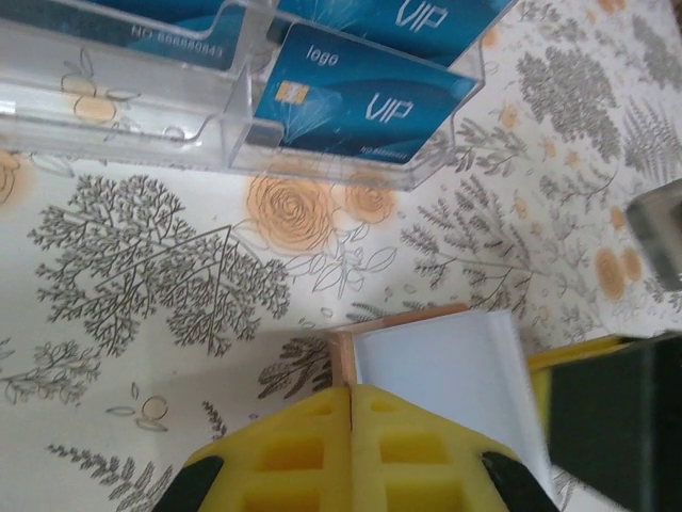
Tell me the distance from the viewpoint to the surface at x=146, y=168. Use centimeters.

14.6

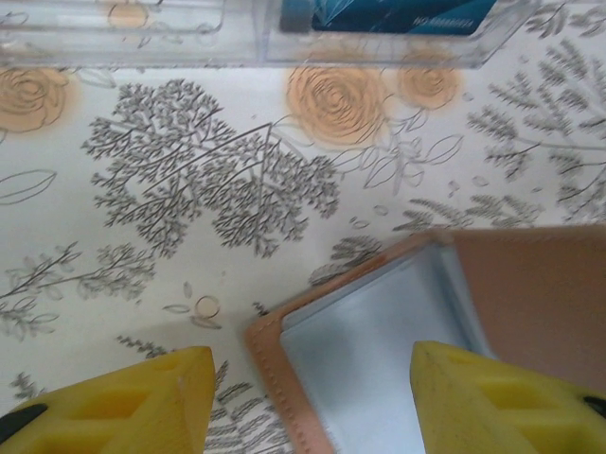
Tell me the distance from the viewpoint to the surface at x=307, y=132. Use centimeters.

13.7

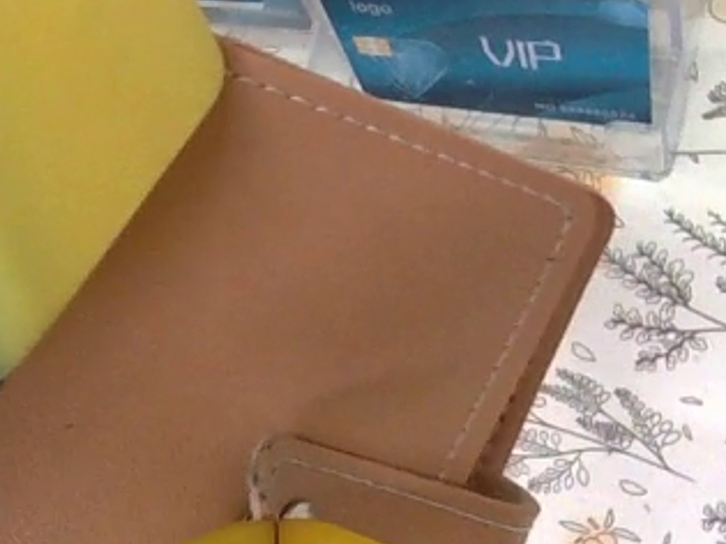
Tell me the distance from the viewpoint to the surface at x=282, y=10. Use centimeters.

26.1

